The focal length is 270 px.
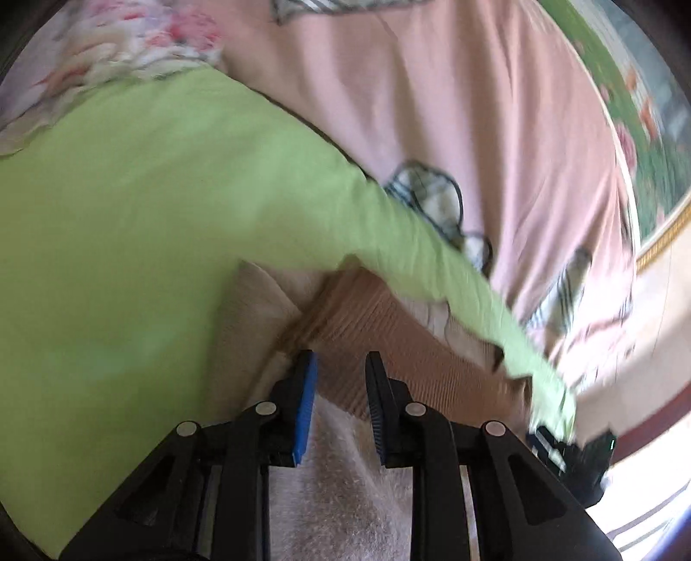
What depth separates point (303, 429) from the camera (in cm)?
7.7

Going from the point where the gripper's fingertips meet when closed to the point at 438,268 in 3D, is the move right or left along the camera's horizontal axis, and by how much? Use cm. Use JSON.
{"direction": "right", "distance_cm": 11.1}

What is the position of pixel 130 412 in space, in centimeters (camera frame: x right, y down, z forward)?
(-8.5, 5.0, 7.6)

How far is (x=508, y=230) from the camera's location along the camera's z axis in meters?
0.291

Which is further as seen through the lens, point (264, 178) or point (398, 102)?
point (398, 102)

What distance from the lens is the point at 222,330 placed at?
115 mm

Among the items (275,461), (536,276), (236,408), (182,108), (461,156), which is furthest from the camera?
(536,276)

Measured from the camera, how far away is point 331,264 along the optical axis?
18.4 cm

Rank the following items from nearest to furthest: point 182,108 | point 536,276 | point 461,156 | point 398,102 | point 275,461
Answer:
point 275,461, point 182,108, point 398,102, point 461,156, point 536,276

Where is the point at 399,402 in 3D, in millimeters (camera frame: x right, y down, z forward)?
(21, 39, 86)

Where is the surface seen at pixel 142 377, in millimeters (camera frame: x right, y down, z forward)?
(-83, 37, 85)

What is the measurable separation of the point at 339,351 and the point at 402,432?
0.233ft

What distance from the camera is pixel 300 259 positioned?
16.8 centimetres

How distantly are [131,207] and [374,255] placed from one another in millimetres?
183

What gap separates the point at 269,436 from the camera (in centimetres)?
7.0

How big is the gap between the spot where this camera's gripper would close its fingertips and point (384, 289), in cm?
6.8

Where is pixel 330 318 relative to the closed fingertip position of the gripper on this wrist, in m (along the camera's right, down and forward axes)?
(-0.005, -0.020, 0.016)

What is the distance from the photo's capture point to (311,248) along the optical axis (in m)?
0.177

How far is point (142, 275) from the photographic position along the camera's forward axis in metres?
0.101

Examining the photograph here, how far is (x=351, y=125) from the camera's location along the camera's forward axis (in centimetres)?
23.1

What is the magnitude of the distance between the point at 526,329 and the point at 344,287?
0.454m

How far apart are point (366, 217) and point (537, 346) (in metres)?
0.507

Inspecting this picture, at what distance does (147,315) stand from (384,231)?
0.208 metres

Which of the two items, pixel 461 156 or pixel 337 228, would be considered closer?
pixel 337 228

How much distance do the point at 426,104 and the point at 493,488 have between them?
28.2cm

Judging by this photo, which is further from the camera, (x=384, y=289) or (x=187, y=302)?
(x=384, y=289)

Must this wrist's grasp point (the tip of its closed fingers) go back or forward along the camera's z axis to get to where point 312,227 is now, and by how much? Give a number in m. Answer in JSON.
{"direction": "forward", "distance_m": 0.055}
